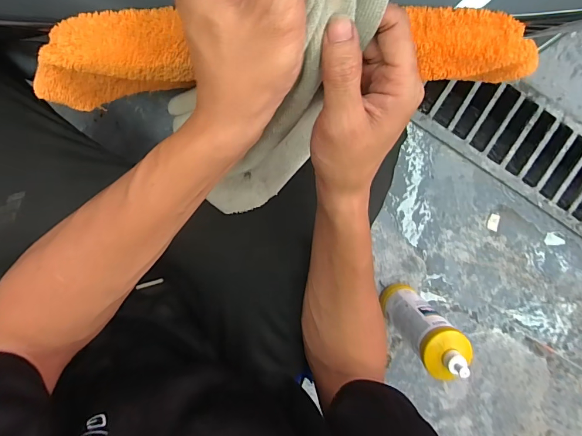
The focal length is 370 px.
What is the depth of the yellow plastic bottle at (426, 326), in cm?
68.0
